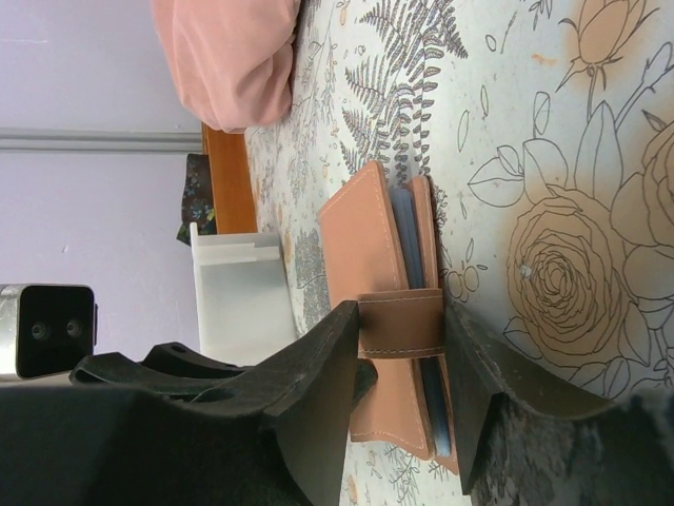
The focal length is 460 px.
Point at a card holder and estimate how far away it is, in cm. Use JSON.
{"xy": [400, 311], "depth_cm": 14.6}
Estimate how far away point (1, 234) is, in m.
0.706
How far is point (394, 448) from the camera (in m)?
0.216
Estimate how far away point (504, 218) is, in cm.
12.6
